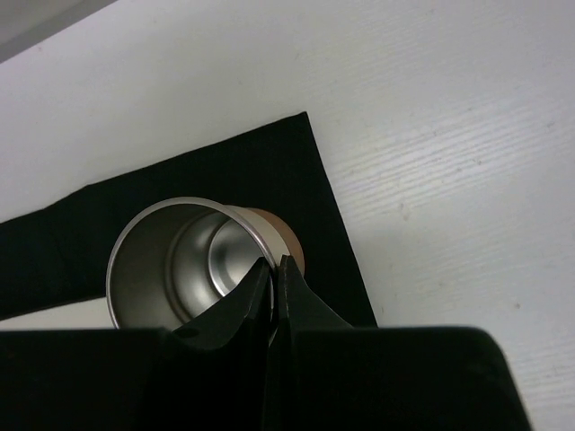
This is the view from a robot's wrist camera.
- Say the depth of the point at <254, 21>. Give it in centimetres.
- The camera is 26.5 cm from the point at <254, 21>.
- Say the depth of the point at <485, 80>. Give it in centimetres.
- The camera is 23.2 cm from the point at <485, 80>.
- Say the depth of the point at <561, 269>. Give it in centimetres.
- The camera is 22.0 cm from the point at <561, 269>.
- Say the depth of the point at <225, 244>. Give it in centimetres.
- The camera is 20.6 cm from the point at <225, 244>.
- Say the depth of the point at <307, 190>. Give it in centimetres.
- The camera is 24.9 cm from the point at <307, 190>.
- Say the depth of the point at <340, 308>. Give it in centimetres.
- The camera is 24.4 cm from the point at <340, 308>.
